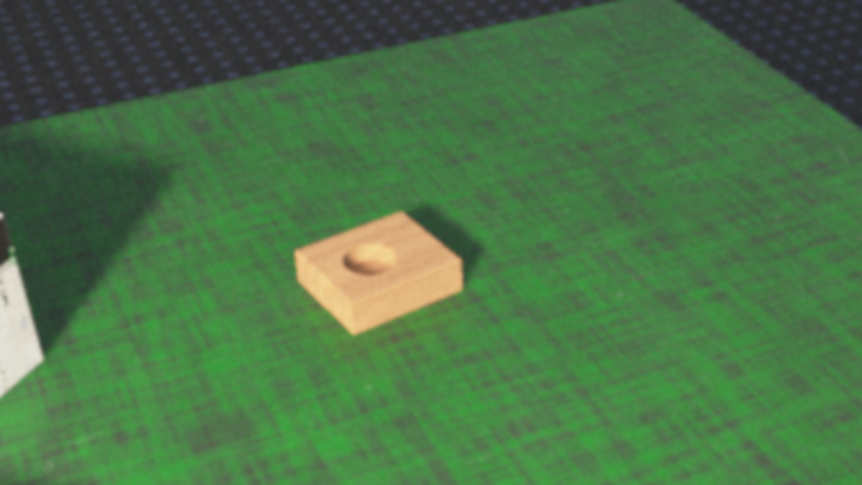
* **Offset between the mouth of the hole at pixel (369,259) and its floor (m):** 0.010
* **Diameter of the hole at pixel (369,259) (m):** 0.028
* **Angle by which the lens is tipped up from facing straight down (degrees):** 56
